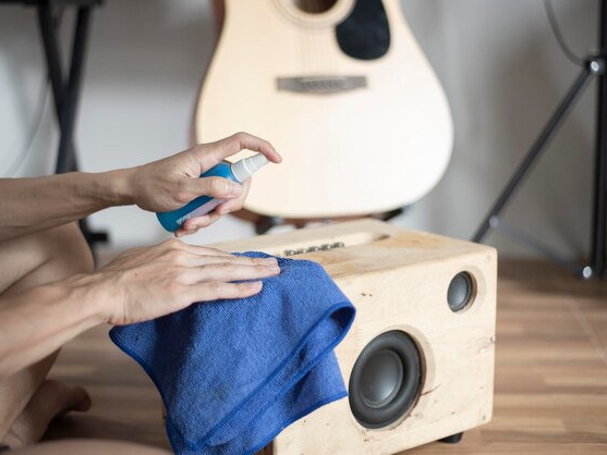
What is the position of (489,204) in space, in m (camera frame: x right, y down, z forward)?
(0.50, -0.06, 2.14)

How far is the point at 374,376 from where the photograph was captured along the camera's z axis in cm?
101

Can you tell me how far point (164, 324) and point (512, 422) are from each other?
596 millimetres

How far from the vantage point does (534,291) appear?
6.04 feet

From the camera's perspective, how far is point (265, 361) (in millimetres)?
833

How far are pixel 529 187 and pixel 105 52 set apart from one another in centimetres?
117

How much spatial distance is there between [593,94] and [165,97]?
3.65 feet

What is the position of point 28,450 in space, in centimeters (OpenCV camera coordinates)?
(-21, 17, 61)

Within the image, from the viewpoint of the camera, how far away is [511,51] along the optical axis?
2.06 meters

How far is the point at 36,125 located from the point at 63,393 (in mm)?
1141

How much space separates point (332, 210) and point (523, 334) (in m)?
0.45

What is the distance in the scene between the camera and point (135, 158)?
2.16m

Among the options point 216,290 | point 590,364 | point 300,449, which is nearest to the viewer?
point 216,290

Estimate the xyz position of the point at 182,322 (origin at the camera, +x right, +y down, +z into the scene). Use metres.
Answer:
(-0.13, 0.10, 0.86)

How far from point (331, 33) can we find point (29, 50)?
911 millimetres

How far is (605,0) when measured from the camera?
1734mm

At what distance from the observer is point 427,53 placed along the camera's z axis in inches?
81.7

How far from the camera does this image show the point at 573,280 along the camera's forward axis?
75.7 inches

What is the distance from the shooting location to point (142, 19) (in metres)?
2.07

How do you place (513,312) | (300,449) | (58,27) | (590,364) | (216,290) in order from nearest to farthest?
(216,290)
(300,449)
(590,364)
(513,312)
(58,27)

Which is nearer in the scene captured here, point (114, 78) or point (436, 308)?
point (436, 308)

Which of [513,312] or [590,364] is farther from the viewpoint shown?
[513,312]

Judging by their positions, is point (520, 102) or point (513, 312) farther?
point (520, 102)
